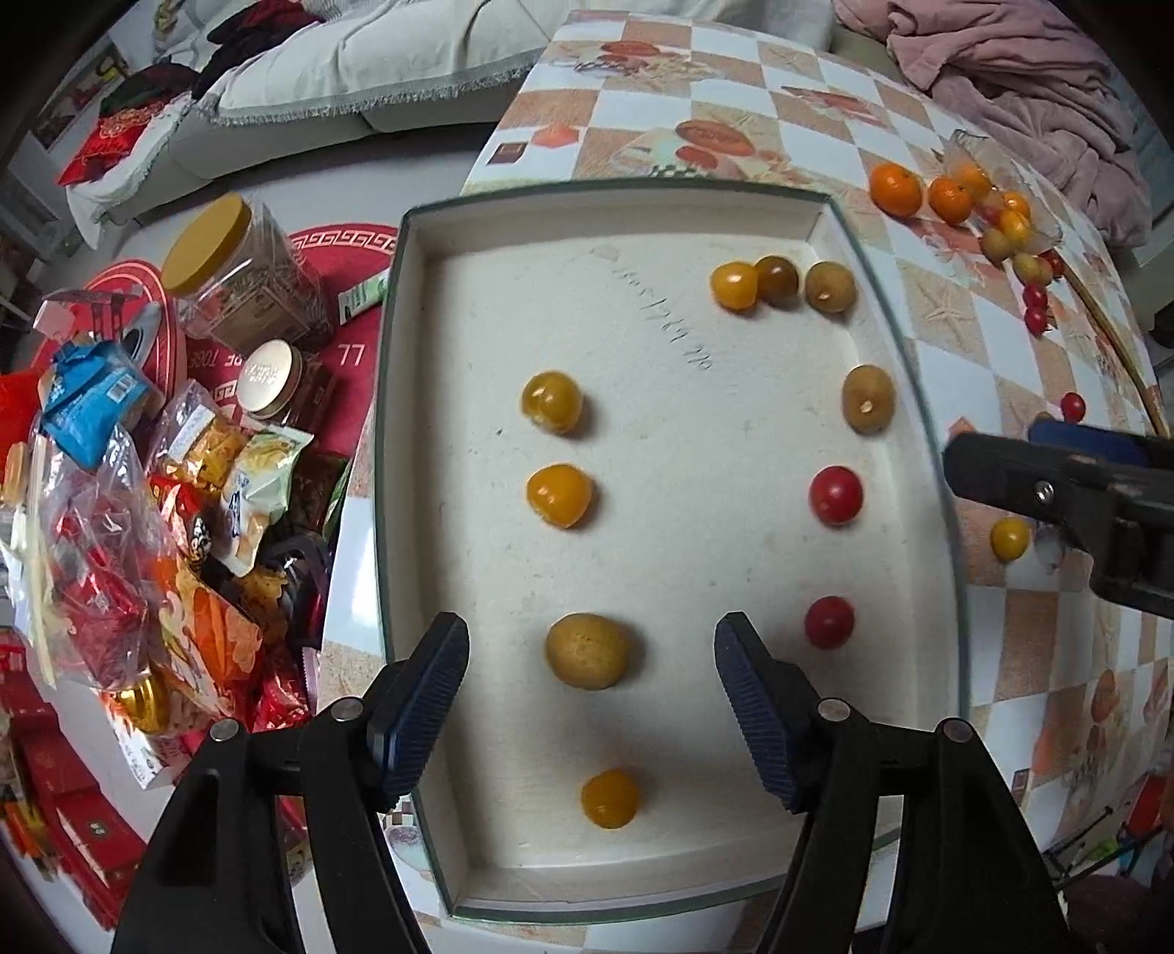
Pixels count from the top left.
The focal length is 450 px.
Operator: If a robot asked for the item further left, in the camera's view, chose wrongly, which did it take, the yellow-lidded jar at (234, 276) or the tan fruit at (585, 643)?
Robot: the tan fruit
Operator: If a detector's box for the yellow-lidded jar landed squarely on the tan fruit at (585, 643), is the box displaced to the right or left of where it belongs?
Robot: right
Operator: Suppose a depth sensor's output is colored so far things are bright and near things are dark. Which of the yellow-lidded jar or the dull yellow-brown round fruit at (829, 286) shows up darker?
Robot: the dull yellow-brown round fruit
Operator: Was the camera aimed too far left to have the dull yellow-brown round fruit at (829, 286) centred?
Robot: yes
